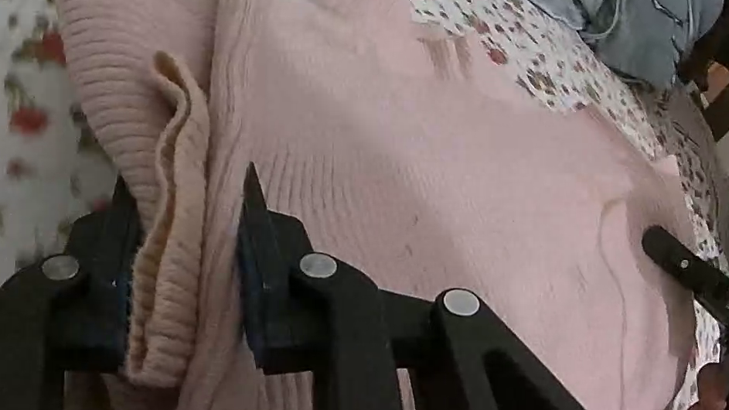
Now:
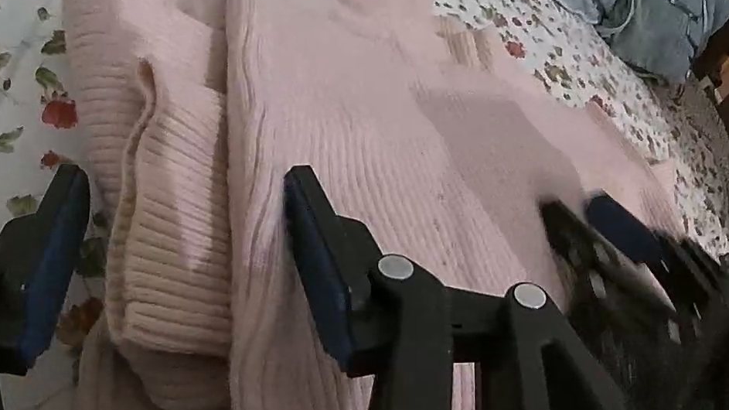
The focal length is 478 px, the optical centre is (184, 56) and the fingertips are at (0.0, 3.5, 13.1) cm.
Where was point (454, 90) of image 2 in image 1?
[435, 97]
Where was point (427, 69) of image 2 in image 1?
[408, 76]
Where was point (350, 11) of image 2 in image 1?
[330, 18]
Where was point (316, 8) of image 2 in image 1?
[295, 15]
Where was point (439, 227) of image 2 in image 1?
[416, 240]
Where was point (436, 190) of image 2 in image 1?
[415, 201]
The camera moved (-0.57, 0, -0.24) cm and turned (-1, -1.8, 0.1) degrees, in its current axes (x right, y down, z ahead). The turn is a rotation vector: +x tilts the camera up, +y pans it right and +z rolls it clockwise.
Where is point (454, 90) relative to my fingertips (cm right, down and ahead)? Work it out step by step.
Match in image 1: (435, 97)
Lens distortion: too large to triangulate
Depth ≈ 21.3 cm
Right of the camera ≈ 13.6 cm
Down from the camera ≈ 1.7 cm
Offset = (right, down, depth) - fingertips = (13.6, 1.7, 21.3) - (0.0, 3.5, 13.1) = (13.6, -1.8, 8.2) cm
Between the fingers? no
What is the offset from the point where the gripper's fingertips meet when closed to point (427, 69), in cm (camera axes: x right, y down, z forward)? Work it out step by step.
Match in image 1: (408, 76)
Lens distortion: too large to triangulate
Depth ≈ 21.7 cm
Right of the camera ≈ 12.2 cm
Down from the camera ≈ 0.7 cm
Offset = (right, down, depth) - fingertips = (12.2, 0.7, 21.7) - (0.0, 3.5, 13.1) = (12.2, -2.8, 8.6) cm
Between the fingers? no
